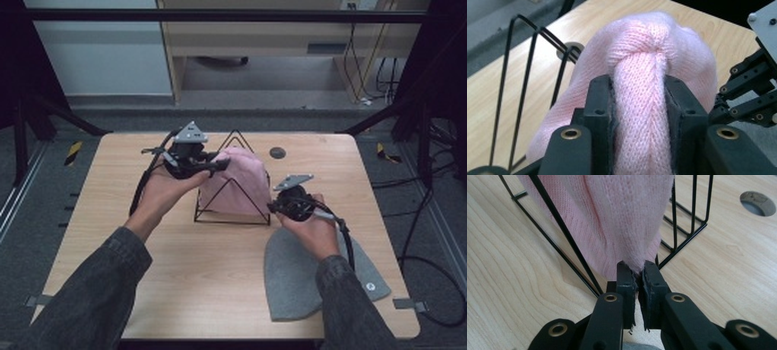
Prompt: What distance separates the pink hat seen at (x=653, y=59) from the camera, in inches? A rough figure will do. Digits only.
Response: 4

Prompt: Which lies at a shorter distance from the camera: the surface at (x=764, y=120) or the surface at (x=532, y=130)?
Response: surface at (x=764, y=120)

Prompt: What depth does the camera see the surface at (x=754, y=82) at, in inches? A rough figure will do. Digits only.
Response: 10

